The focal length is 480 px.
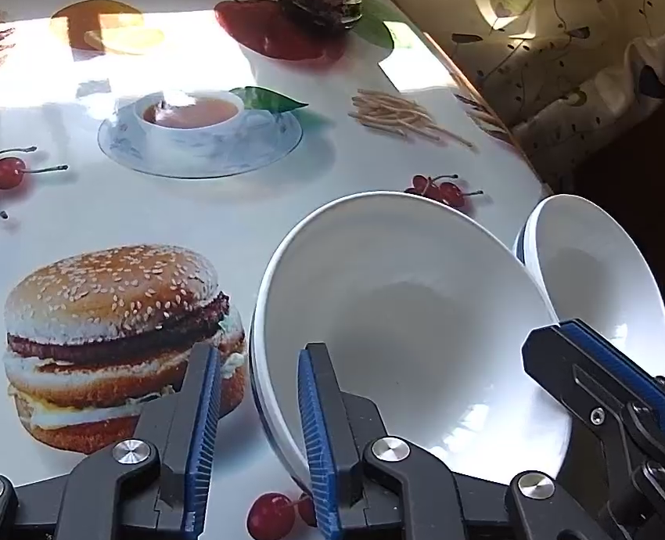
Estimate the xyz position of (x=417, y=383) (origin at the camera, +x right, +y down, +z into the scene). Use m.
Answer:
(0.030, 0.039, 0.162)

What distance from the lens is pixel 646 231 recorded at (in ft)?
2.664

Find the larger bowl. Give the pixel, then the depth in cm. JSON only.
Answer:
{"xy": [407, 315], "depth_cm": 16.5}

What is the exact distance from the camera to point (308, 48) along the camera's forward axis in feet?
1.018

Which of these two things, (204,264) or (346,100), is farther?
(346,100)

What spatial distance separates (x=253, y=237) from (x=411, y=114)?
0.531ft

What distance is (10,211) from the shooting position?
170 mm

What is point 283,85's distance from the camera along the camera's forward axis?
27.7 cm

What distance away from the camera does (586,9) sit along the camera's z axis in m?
0.472

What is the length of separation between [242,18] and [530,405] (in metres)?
0.298

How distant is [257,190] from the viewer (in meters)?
0.228

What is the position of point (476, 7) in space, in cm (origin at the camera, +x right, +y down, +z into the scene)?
(16.4, -27.2, 44.2)

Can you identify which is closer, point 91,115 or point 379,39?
point 91,115

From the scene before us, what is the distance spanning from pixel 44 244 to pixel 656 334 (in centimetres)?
30.3

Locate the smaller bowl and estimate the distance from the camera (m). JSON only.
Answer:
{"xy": [598, 275], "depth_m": 0.244}

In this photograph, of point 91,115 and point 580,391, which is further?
point 91,115

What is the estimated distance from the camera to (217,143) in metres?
0.234

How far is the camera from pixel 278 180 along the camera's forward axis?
23.7cm

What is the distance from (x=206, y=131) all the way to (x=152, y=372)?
130 mm
